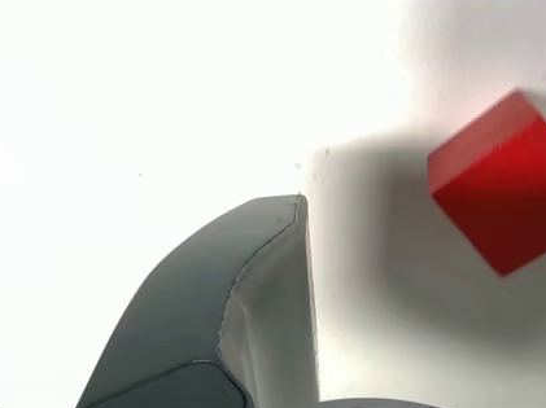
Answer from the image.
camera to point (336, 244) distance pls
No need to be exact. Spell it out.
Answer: twenty-two centimetres
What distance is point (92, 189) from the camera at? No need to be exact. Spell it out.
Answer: twenty-four centimetres
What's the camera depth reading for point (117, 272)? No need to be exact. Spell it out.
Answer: twenty-five centimetres
